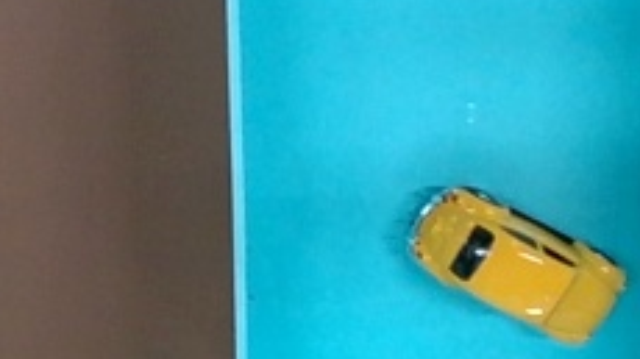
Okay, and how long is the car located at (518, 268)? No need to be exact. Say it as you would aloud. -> four inches
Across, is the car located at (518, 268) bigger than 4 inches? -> no
